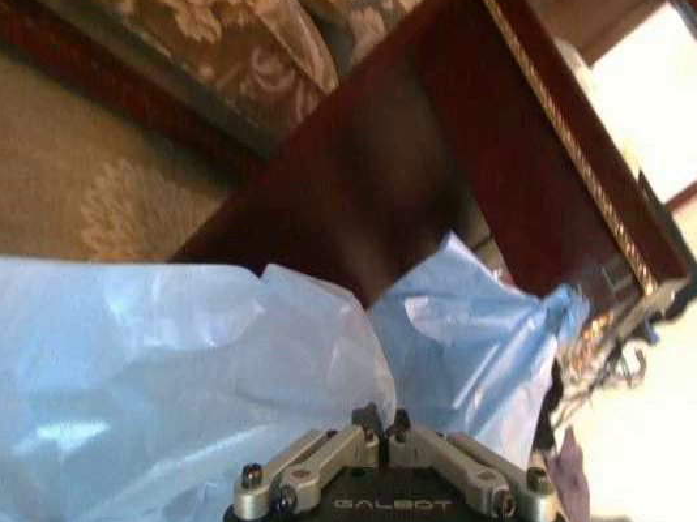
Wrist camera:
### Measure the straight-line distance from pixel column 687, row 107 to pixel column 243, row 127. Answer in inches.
98.8

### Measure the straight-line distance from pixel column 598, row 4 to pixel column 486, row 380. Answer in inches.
100.7

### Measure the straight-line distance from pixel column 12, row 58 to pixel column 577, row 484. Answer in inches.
100.6

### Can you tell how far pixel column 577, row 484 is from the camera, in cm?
214.9

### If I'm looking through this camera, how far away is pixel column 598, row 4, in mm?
2389

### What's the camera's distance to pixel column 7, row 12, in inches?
29.5

